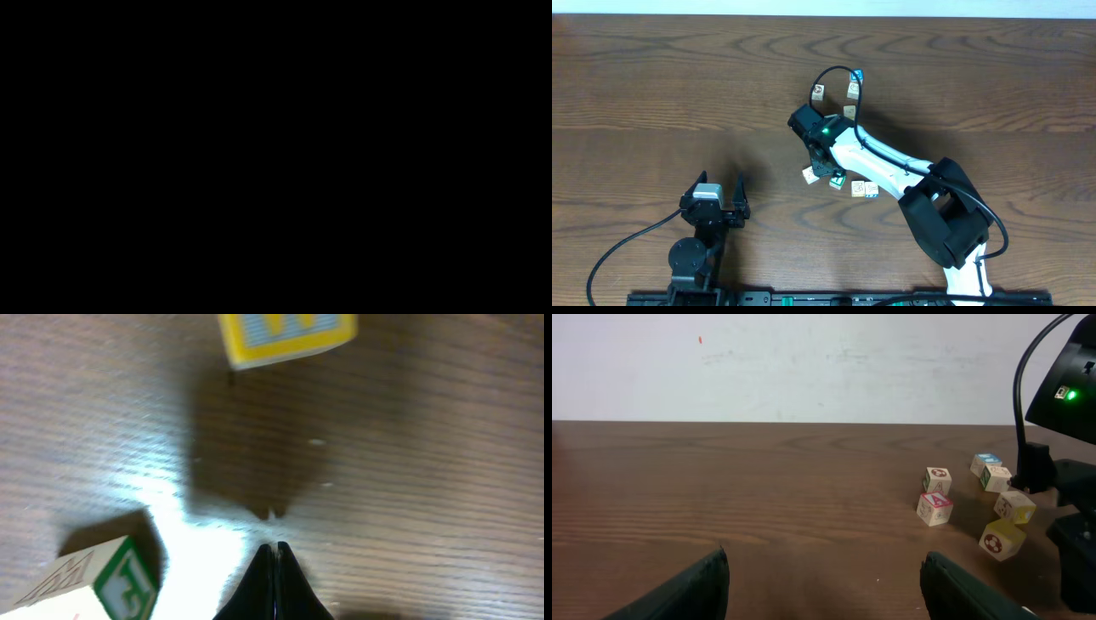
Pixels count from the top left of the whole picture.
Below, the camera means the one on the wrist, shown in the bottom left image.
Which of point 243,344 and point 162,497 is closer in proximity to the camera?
point 243,344

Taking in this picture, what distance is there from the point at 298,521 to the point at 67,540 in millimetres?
90

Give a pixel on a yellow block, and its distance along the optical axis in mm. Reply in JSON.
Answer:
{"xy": [285, 334], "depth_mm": 64}

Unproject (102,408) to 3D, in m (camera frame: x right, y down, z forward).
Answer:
(-0.057, -0.019, 0.093)

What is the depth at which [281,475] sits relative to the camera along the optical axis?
0.106m

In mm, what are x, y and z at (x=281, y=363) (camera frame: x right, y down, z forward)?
(4, -35, 94)

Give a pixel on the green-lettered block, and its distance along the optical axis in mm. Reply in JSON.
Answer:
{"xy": [103, 582], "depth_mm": 84}

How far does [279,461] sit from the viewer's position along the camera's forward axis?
10.4cm

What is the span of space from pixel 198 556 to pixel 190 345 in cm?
7.9

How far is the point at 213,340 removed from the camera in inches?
3.52

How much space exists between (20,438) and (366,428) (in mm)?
122

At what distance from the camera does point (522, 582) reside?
13.2cm

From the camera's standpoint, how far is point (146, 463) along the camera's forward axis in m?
0.100

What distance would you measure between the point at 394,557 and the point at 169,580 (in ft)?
0.319

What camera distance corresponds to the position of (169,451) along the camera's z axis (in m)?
0.099

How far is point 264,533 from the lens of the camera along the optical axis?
11.2 cm

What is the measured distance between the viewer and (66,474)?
98mm

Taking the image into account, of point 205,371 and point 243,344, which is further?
point 205,371

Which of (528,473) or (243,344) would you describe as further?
(528,473)
